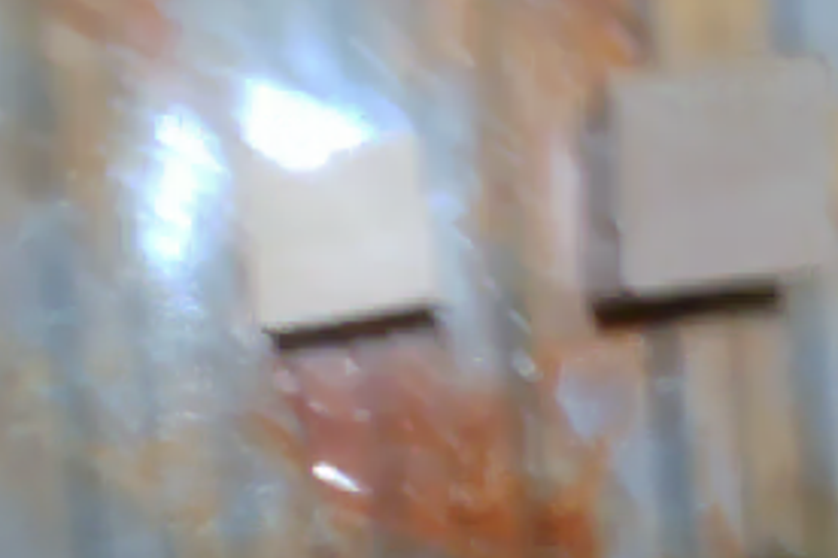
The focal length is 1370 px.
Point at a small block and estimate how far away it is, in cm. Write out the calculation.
Position in the image: (724, 213)
Endpoints: (719, 69), (728, 284)
Apparent span = √((728 - 719)² + (284 - 69)²) = 215 px
Actual span ≈ 5.6 cm
Distance from the camera = focal length · actual span / apparent span = 1370 · 5.6 / 215 = 35.7 cm
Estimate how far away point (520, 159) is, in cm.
41.9
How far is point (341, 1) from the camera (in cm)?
41.3
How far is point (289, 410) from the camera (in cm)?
41.9
